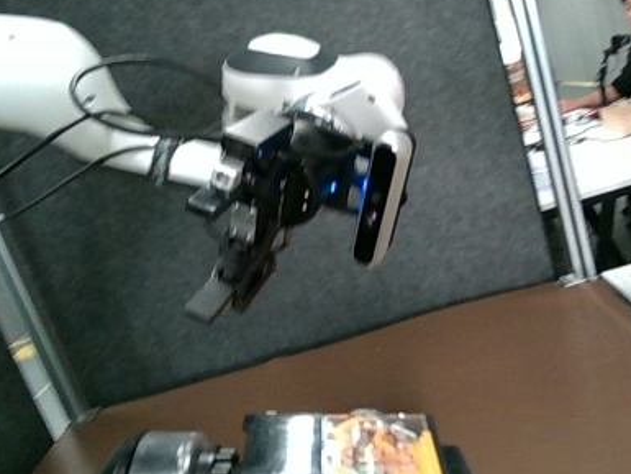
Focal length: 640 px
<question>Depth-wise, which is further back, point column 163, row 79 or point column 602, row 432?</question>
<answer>point column 163, row 79</answer>
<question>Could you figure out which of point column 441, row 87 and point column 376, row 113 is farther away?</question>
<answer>point column 441, row 87</answer>
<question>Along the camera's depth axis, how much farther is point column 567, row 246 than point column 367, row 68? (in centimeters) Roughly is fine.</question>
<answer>81 cm</answer>
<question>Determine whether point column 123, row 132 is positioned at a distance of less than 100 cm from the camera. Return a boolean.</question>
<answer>true</answer>
